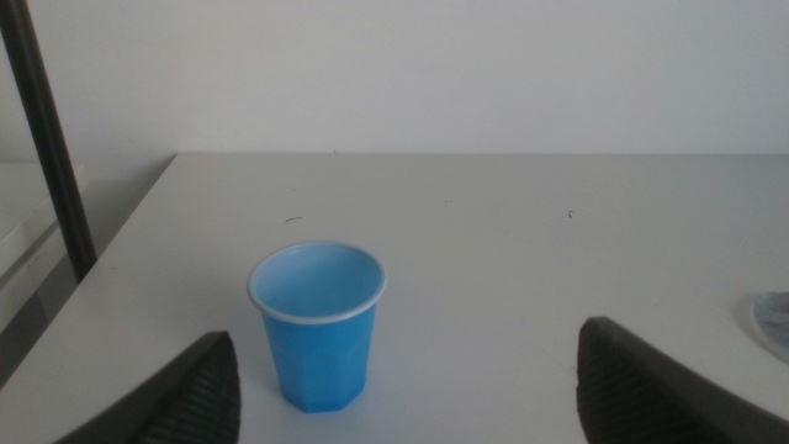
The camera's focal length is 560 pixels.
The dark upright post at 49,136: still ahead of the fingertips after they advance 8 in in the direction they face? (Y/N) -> Y
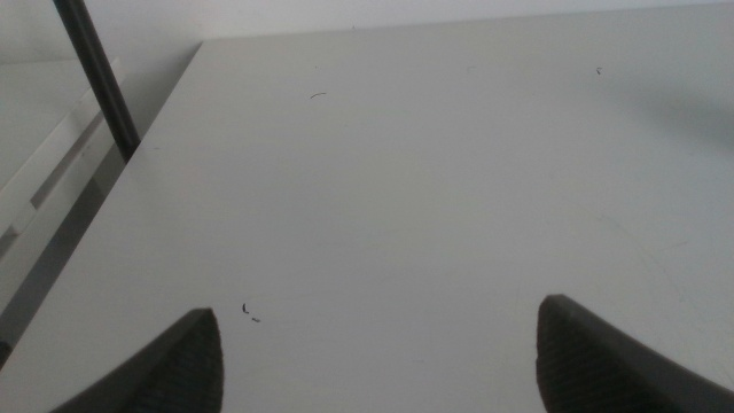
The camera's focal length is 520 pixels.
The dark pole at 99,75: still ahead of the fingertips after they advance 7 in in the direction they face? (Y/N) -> Y
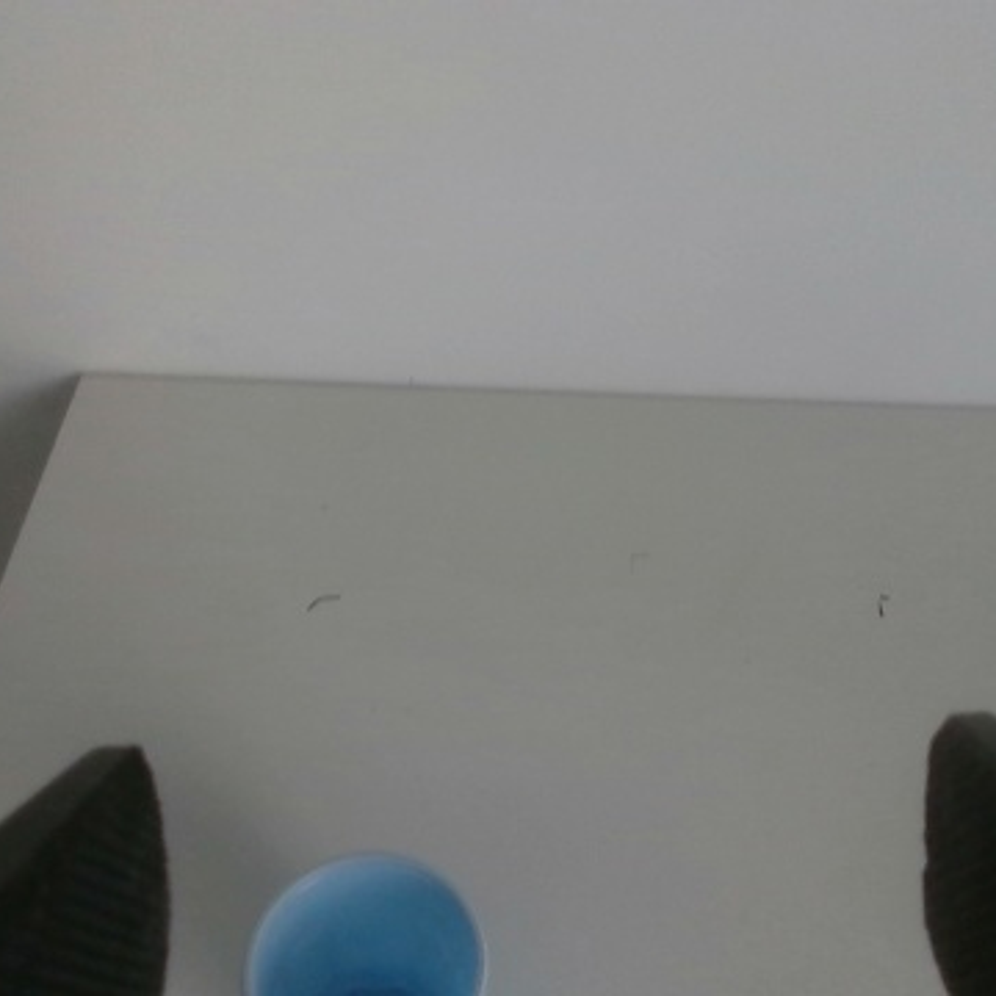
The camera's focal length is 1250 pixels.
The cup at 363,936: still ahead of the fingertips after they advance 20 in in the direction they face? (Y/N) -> N
